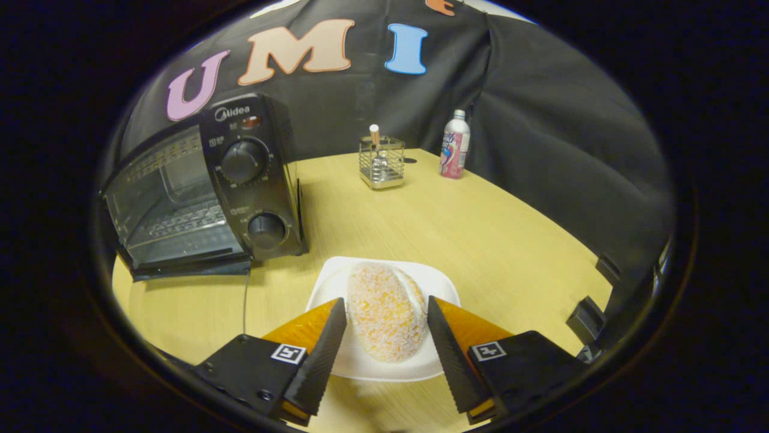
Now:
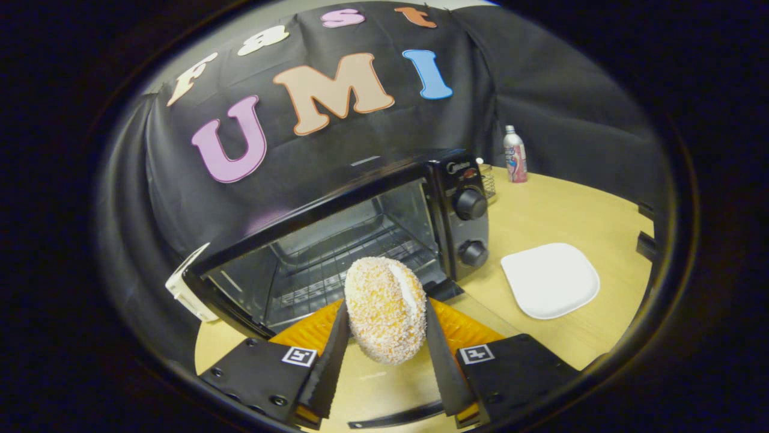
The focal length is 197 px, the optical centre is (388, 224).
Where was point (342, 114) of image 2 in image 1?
[289, 70]
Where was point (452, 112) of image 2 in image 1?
[415, 90]
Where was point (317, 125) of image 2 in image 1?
[260, 78]
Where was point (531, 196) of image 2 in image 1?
[454, 198]
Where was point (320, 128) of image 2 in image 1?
[262, 80]
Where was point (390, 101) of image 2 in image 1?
[346, 65]
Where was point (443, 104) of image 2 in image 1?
[408, 81]
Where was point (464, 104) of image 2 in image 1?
[432, 87]
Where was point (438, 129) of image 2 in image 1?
[390, 102]
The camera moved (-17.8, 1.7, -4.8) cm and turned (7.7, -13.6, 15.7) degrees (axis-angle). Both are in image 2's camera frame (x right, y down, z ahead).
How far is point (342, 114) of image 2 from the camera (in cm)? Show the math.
In image 1: (289, 70)
Lens distortion: too large to triangulate
Estimated depth ≈ 53.2 cm
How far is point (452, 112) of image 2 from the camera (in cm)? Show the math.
In image 1: (415, 90)
Lens distortion: too large to triangulate
Estimated depth ≈ 64.9 cm
